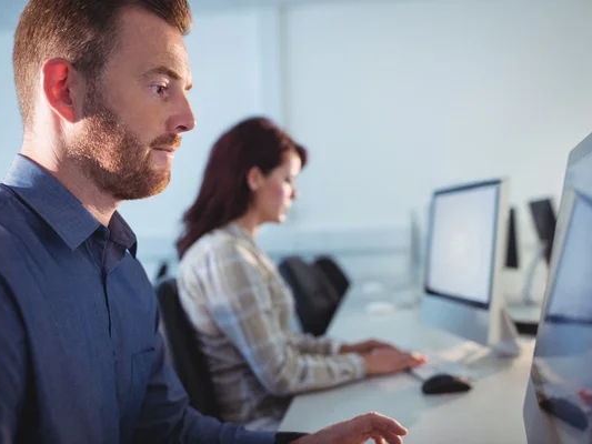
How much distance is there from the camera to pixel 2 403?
57 centimetres

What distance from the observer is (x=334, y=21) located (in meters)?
3.54

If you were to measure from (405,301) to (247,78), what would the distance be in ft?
6.84

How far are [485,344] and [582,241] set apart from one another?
0.77m

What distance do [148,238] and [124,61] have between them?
2.93 metres

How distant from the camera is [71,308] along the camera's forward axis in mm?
709

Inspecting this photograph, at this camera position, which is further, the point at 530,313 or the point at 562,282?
the point at 530,313

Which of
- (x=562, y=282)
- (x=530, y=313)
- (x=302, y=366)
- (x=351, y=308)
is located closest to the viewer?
(x=562, y=282)

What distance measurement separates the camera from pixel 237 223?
58.5 inches

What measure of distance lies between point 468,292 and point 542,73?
8.69 ft

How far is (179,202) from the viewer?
3471mm

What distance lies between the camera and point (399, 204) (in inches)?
139

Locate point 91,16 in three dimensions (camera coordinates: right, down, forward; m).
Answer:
(-0.31, -0.31, 0.75)

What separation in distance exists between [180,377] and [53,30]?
2.68 feet

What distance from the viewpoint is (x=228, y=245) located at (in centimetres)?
128

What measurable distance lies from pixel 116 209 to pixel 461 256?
3.11ft

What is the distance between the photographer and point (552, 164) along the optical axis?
3.35 metres

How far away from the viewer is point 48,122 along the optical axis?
747 millimetres

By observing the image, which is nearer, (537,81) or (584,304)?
(584,304)

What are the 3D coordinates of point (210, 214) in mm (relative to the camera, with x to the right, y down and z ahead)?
(-256, -22, 1494)

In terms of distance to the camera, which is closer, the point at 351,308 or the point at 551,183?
the point at 351,308

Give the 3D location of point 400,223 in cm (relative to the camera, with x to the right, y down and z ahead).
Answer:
(74, 1, 352)

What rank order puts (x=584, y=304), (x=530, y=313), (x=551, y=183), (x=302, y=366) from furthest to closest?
(x=551, y=183) → (x=530, y=313) → (x=302, y=366) → (x=584, y=304)
